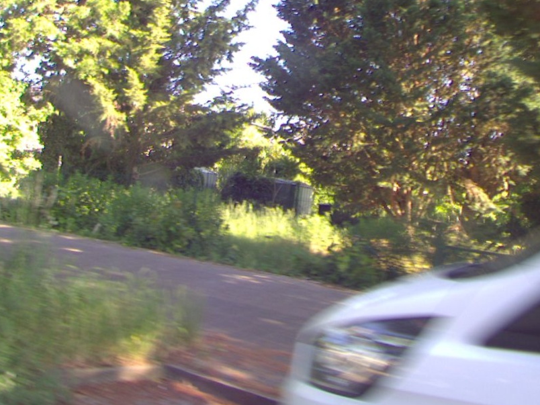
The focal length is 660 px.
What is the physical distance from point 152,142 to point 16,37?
4973mm

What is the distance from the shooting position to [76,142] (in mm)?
24659

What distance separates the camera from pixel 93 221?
44.0 feet

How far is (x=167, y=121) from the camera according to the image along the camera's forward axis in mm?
20677

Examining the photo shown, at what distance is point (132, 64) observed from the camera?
20281 millimetres

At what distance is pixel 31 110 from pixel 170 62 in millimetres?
4638

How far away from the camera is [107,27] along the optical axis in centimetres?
1959

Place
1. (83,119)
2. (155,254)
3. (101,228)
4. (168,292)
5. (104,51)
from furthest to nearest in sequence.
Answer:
(83,119) > (104,51) > (101,228) > (155,254) > (168,292)

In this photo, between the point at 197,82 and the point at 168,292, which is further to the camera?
the point at 197,82

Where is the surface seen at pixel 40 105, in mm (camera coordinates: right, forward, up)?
(-7363, 20691, 2990)

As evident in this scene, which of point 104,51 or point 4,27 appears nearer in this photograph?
point 104,51

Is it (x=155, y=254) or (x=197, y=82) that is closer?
(x=155, y=254)

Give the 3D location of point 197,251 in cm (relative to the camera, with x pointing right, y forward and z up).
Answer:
(-123, 1097, -77)

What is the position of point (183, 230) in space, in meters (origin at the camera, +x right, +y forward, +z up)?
(-1.49, 11.14, -0.45)

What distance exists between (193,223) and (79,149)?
13667 mm

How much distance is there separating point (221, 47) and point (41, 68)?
9979 millimetres

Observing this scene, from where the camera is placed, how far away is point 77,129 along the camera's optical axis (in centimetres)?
2416

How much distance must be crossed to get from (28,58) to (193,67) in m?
5.86

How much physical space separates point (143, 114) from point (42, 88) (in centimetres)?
340

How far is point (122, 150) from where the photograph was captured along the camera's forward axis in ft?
73.9

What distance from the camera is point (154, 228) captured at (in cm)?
1101

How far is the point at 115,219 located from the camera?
12505 mm

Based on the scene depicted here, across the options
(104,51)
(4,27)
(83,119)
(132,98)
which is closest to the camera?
(132,98)
